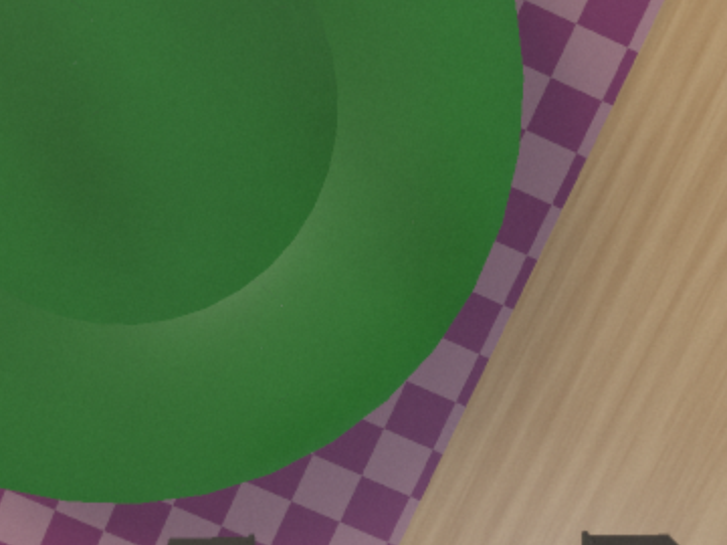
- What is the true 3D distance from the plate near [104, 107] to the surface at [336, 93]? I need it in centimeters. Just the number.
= 5.2
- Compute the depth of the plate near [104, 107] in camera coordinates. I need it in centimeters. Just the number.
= 16.3
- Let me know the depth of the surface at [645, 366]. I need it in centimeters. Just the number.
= 18.5
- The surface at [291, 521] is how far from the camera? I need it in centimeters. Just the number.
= 18.4
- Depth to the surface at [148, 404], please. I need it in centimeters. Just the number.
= 16.6
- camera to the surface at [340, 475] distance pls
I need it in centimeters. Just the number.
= 18.3
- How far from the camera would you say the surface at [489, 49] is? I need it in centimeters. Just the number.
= 15.7
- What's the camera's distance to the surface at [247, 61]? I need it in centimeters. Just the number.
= 16.4
